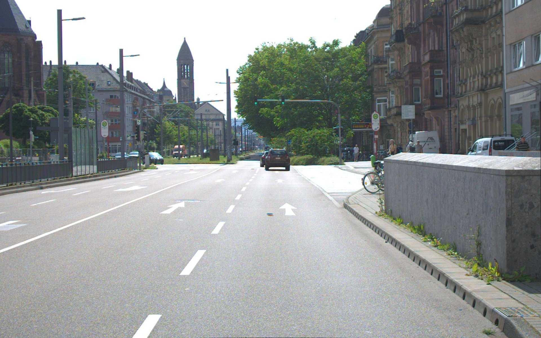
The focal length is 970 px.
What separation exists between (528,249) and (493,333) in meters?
2.56

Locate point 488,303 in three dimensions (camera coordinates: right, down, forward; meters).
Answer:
(2.08, 1.30, 9.14)

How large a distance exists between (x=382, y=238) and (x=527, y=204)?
268 inches

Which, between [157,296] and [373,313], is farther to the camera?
[157,296]

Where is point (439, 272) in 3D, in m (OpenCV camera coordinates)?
(2.12, 1.32, 12.01)

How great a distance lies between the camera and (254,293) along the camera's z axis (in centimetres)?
1061

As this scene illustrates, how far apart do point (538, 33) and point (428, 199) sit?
36760 millimetres

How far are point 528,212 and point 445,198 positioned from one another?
14.5ft

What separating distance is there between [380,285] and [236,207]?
48.0 feet

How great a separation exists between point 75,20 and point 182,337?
44244 millimetres

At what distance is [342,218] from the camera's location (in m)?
22.1

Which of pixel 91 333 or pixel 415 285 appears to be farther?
pixel 415 285

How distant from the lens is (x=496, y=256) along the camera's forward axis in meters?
11.4

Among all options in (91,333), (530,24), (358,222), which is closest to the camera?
(91,333)

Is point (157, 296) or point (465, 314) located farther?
point (157, 296)

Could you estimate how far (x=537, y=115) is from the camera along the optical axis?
168 ft

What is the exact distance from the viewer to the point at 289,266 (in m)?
13.0

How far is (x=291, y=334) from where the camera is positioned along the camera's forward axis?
26.8ft

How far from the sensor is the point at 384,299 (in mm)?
10258

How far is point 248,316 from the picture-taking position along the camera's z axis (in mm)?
8950

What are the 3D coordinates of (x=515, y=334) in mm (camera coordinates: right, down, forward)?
(2047, 1393, 8006)

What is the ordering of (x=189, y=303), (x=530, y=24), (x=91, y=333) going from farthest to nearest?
(x=530, y=24), (x=189, y=303), (x=91, y=333)

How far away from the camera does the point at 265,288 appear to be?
1087cm
